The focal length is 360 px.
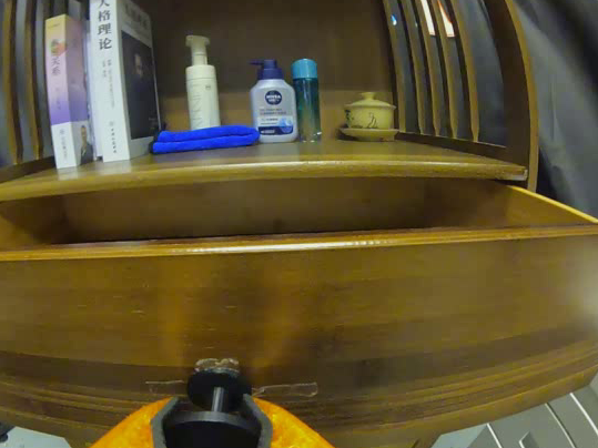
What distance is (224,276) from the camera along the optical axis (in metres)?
0.114

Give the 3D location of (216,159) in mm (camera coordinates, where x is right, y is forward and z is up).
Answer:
(-72, 318, 68)

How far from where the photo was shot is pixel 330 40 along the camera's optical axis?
1.844 ft

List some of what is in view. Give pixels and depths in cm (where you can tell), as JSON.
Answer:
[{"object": "cabinet", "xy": [243, 11], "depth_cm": 52.6}, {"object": "countertop", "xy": [277, 166], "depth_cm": 26.8}, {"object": "saucer", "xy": [370, 135], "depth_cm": 51.2}, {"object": "white pump bottle", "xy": [202, 84], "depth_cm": 46.3}, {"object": "drawer", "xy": [245, 311], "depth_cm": 11.9}, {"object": "round black knob", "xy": [213, 431]}]

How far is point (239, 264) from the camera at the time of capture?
11.3 cm

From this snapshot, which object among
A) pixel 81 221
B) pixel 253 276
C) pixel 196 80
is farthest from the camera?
pixel 196 80

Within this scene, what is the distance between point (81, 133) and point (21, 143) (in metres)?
0.078

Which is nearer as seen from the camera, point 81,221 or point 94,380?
point 94,380

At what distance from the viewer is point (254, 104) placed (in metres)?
0.476

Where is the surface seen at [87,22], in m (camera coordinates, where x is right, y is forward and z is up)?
(-0.259, 0.358, 0.327)

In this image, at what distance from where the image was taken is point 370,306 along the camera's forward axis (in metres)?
0.123

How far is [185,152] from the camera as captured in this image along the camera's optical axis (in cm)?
42.0

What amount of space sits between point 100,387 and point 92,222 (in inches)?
12.31

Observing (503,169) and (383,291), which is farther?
(503,169)

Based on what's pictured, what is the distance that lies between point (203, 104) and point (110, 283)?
0.425 metres

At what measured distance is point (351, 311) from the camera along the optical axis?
0.403ft

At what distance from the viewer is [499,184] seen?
0.300 metres
